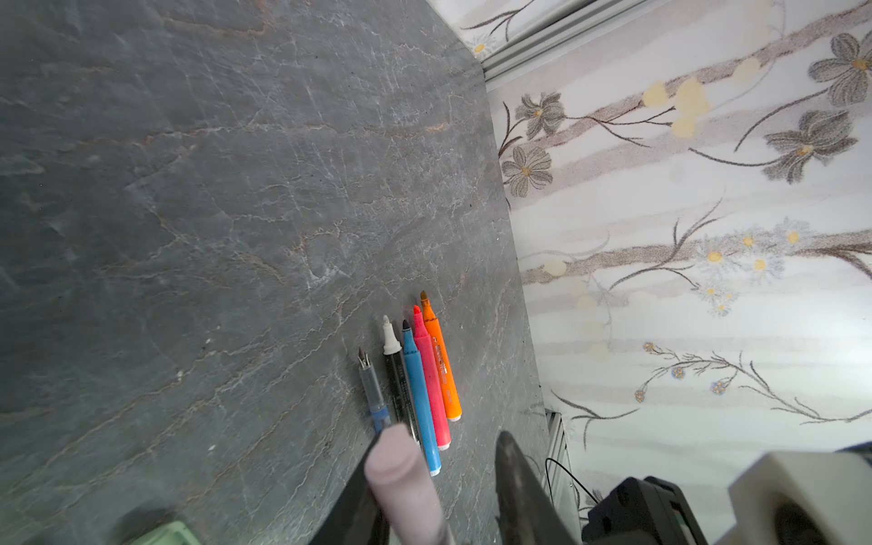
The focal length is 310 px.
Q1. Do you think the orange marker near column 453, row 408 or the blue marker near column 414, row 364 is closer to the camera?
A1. blue marker

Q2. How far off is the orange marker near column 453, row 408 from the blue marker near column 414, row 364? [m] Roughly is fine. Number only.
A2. 0.07

